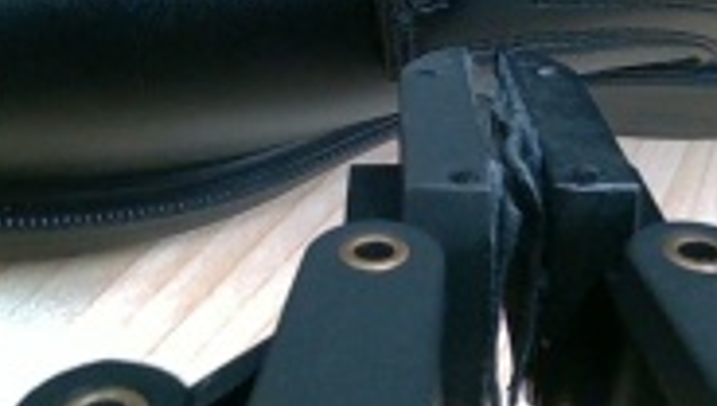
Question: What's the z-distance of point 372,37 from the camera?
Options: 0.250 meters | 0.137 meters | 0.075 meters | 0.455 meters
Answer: 0.137 meters

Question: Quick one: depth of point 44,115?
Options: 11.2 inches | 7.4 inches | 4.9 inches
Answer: 4.9 inches

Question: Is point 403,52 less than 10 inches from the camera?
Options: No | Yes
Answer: Yes

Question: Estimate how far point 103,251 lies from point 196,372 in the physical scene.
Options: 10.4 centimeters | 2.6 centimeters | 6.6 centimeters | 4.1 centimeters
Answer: 2.6 centimeters

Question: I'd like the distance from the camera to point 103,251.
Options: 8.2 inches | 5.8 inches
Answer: 5.8 inches

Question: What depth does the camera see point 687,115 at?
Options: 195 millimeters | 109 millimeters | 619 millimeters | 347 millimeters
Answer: 195 millimeters

